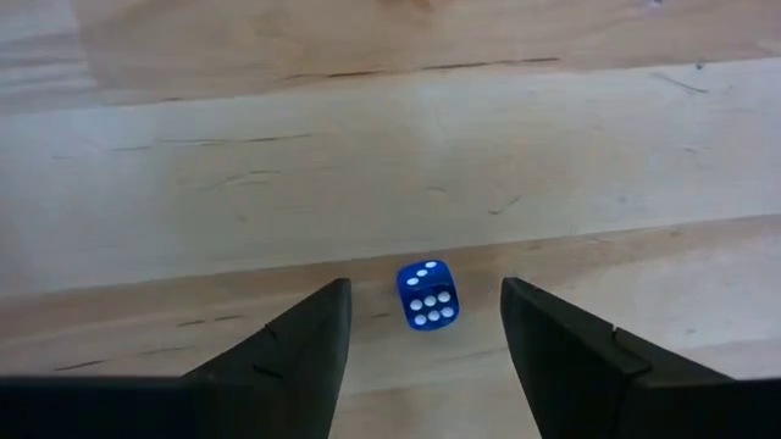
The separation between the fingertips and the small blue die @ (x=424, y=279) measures 1.0 centimeters.
